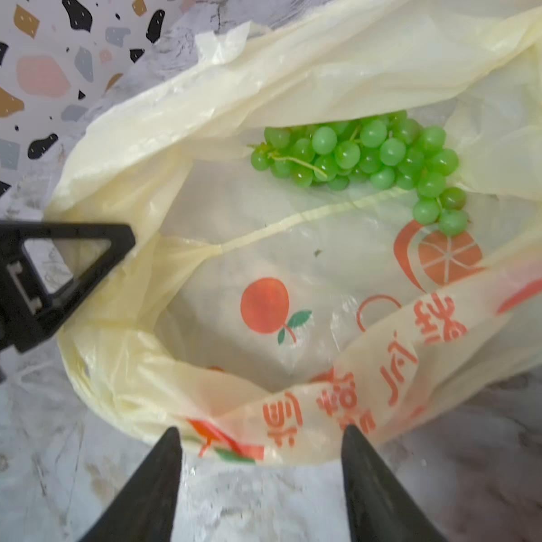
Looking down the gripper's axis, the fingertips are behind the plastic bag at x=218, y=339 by 13.6 centimeters.
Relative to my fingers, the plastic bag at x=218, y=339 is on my left.
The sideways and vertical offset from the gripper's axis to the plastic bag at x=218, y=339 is 3.7 centimeters left and 7.2 centimeters down.
